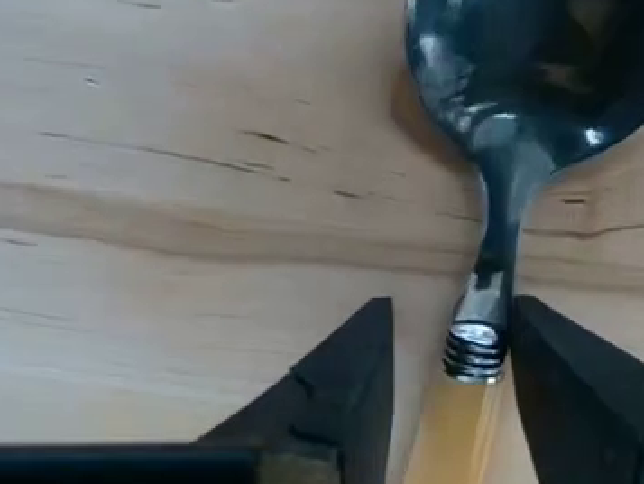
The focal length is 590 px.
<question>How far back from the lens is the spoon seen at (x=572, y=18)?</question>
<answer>80 mm</answer>
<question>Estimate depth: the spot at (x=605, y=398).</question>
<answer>65 mm</answer>
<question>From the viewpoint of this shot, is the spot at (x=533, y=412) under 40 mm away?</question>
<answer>no</answer>
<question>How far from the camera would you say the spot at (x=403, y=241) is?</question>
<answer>105 mm</answer>
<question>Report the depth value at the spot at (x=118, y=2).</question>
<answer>97 mm</answer>
